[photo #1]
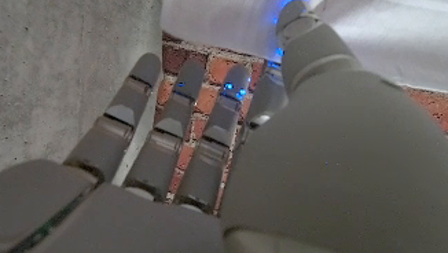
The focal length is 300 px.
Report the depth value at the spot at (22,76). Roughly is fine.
Approx. 49 cm

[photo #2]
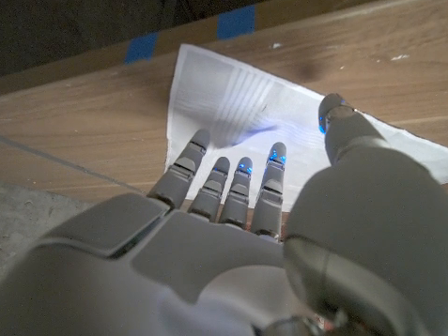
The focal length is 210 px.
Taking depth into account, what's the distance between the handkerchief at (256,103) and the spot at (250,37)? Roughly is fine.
Approx. 5 cm

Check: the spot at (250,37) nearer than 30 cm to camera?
Yes

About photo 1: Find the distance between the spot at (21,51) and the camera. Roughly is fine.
Approx. 48 cm

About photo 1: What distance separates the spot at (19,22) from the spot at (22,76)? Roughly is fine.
Approx. 8 cm

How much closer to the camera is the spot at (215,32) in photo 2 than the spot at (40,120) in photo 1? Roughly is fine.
40 cm

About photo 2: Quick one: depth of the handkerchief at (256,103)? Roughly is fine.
Approx. 17 cm

